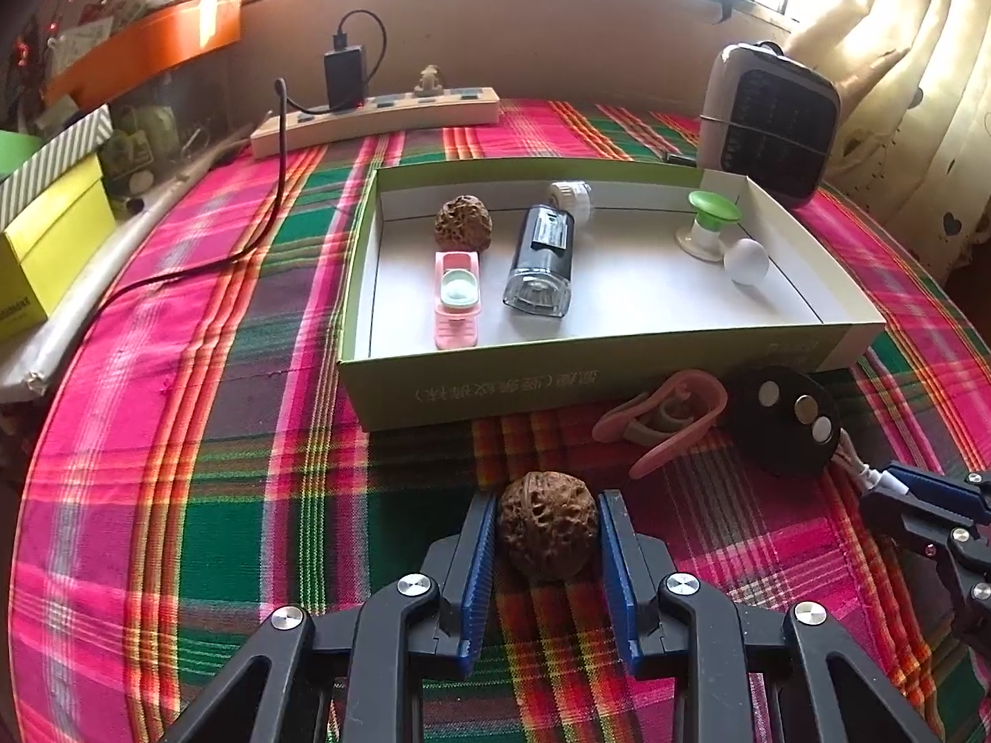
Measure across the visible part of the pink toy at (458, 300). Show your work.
Real size ≈ 1.6 cm
Endpoints: (434, 300), (479, 300)
Size in the image = 479 − 434 = 45 px
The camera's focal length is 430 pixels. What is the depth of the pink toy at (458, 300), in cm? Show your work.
Distance = focal length × real size / size in the image = 430 × 1.6 / 45 = 15.3 cm
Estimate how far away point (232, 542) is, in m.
0.108
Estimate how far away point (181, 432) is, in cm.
12.7
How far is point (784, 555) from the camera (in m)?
0.125
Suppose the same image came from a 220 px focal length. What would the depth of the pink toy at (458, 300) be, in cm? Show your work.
Distance = focal length × real size / size in the image = 220 × 1.6 / 45 = 7.8 cm
